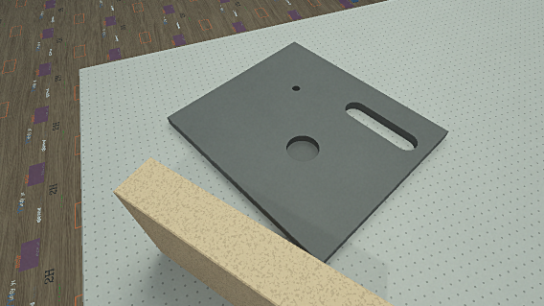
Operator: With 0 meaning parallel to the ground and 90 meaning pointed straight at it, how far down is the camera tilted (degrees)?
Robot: 52°
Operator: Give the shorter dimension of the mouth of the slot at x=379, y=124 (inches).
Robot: 0.9 inches
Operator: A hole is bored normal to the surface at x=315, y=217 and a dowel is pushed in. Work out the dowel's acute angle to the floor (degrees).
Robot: 90°
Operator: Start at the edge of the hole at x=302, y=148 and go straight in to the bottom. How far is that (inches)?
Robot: 0.3 inches
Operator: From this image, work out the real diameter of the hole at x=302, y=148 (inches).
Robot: 1.3 inches
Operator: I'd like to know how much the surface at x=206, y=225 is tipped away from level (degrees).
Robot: 0°
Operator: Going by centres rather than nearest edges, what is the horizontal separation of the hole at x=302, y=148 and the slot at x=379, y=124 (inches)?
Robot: 3.4 inches
